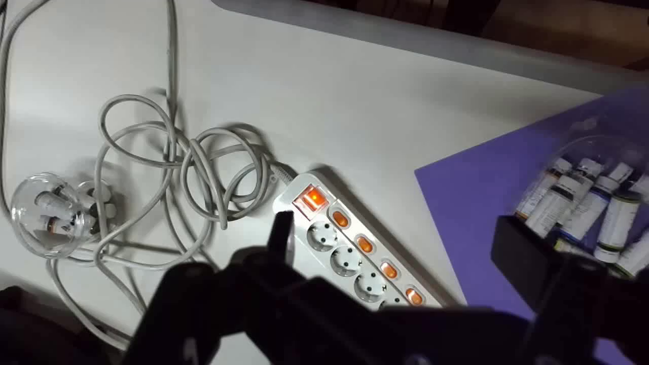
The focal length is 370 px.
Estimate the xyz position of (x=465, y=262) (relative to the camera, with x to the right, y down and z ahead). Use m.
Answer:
(0.172, 0.097, 0.460)

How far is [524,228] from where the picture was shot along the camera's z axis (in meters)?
0.144

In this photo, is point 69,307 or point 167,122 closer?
point 167,122

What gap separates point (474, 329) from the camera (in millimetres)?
90

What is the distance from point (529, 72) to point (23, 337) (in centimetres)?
80.0

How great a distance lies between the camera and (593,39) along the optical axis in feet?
4.064

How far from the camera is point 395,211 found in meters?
0.473

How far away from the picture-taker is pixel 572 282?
0.330 feet

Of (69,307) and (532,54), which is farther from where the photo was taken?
(69,307)

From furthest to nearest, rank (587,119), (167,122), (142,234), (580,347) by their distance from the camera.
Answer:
(142,234), (167,122), (587,119), (580,347)

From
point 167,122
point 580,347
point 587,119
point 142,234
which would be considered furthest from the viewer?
point 142,234

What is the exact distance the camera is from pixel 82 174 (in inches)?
22.48

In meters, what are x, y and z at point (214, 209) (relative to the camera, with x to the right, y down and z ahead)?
(-0.158, 0.035, 0.525)

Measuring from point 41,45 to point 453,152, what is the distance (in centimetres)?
62.0

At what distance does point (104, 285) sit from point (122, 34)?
0.380 meters

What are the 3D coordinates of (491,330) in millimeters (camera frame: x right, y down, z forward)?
(40, 35, 89)

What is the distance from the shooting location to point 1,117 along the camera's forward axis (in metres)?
0.589

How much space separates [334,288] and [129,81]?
0.555 m

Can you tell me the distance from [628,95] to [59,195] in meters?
0.721

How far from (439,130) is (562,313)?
38.7cm

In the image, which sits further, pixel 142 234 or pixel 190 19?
pixel 142 234

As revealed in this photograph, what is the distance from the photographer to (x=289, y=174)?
0.498m

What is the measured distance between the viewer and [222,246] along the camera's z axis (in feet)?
1.747
